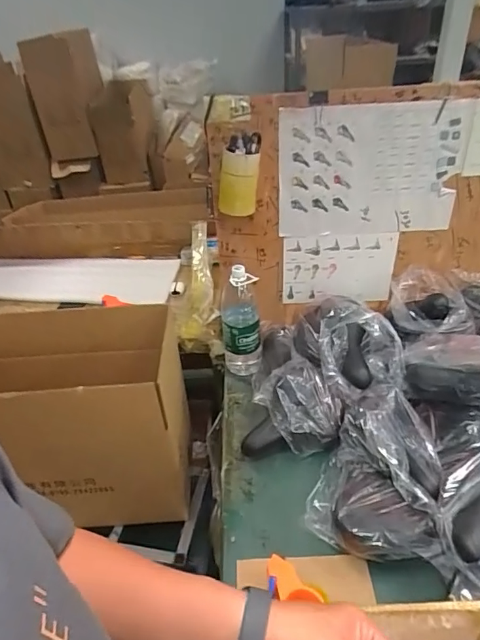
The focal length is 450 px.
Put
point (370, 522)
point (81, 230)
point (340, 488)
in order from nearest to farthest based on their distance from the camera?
point (370, 522) < point (340, 488) < point (81, 230)

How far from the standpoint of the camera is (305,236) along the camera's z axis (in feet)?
3.744

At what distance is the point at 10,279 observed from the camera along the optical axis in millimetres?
1586

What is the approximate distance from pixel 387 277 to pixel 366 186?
0.851 feet

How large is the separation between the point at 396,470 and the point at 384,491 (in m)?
0.078

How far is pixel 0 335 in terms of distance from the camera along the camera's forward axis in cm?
126.9

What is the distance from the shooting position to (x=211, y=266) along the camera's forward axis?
1.595 meters

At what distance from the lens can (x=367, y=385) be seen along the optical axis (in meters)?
1.013

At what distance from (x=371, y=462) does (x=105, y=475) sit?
672mm

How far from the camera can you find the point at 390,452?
85.7cm

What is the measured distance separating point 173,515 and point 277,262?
2.496ft

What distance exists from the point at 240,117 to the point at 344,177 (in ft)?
0.903

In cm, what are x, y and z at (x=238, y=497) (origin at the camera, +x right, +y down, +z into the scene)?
(-0.4, 38.7, 98.2)

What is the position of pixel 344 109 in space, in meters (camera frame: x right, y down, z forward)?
(0.222, -0.449, 0.957)

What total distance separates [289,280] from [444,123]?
19.96 inches

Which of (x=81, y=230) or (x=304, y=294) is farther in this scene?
(x=81, y=230)

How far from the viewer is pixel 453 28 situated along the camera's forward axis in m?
0.821

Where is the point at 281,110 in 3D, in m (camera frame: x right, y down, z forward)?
(0.088, -0.448, 0.963)

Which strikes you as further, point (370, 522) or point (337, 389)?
point (337, 389)

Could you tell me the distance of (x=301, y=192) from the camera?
3.533 ft

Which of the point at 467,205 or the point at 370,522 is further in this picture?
the point at 467,205

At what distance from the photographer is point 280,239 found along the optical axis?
3.773ft

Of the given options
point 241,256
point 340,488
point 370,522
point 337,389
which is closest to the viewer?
point 370,522
